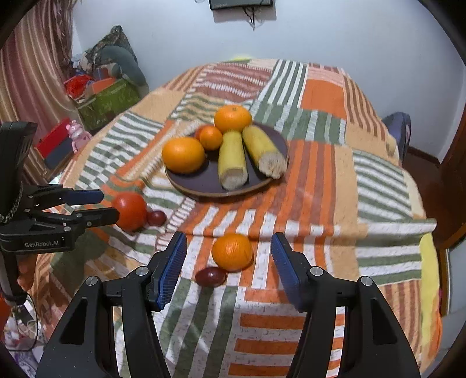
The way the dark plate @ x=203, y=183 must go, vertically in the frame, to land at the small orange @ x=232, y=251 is down.
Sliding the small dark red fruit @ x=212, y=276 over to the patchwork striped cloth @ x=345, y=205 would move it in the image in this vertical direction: up.
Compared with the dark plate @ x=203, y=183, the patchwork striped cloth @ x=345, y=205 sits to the right in the photo.
